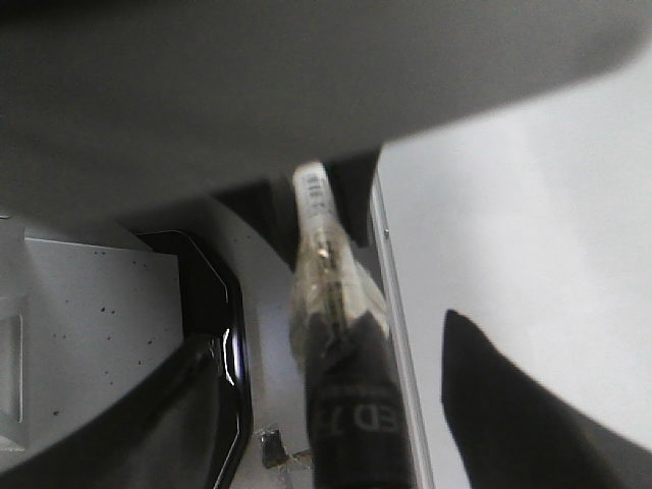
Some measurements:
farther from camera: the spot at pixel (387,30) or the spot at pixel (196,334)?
spot at pixel (196,334)
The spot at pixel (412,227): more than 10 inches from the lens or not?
yes
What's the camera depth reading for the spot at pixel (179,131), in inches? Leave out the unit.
3.8
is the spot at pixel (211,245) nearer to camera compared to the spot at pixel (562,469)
no
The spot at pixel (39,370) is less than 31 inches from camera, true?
yes
